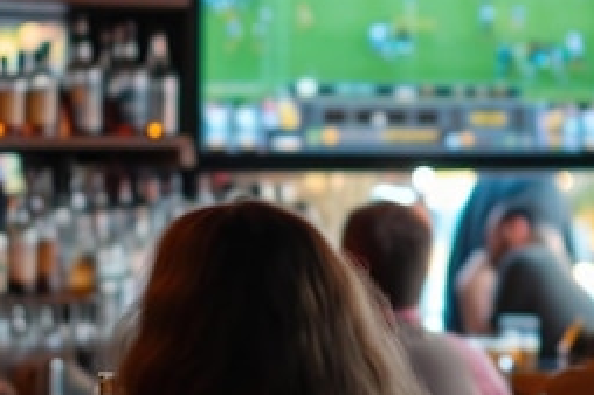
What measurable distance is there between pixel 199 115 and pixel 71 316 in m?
0.77

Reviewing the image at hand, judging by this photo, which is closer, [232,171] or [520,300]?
[232,171]

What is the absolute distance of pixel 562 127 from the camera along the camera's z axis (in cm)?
704

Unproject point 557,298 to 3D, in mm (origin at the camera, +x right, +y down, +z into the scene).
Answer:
(957, 369, 8183)

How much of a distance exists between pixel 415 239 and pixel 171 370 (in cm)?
302

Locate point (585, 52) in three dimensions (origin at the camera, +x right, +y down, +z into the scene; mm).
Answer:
(914, -459, 7080)

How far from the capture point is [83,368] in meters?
6.98

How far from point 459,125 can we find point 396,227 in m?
1.66

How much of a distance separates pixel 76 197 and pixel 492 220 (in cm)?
253

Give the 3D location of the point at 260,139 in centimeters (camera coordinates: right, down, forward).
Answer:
(-11, -18, 680)

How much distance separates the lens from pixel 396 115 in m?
6.90

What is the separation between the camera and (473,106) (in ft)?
22.8

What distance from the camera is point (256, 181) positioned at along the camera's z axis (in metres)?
7.59

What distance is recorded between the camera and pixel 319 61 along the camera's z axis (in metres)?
6.86

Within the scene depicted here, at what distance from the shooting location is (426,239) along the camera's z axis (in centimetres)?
541

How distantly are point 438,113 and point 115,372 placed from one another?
4.54 m

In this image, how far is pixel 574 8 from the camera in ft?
23.2

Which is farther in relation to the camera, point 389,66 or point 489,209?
point 489,209

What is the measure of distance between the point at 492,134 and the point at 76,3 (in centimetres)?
135

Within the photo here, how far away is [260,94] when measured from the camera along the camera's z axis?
682 cm

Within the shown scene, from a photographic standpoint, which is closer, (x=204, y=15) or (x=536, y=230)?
(x=204, y=15)
